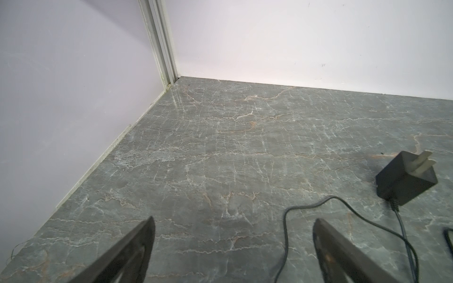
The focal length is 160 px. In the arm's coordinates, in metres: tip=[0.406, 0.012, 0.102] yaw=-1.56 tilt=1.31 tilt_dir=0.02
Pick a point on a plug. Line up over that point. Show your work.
Plug: pixel (406, 177)
Going straight down, the gripper lands at: (229, 269)
Offset right in the picture ≈ 0.191 m
Offset up in the picture ≈ 0.063 m
Picture right, in the arm's axes = (cos(yaw), sin(yaw)) = (cos(-1.56), sin(-1.56)) = (0.011, -1.000)
Picture up, in the arm's axes = (-sin(yaw), cos(yaw)) = (1.000, 0.011)
Move = offset right × picture right + offset up × picture up = 0.191 × (0.011, -1.000) + 0.063 × (1.000, 0.011) = (0.065, -0.190) m
Goal = tip + move = (0.406, 0.012) + (0.065, -0.190) = (0.471, -0.178) m
Distance to move = √(0.065² + (-0.190)²) = 0.201 m
Lined up to begin with (within 0.02 m)? 0.201 ≥ 0.02, so no
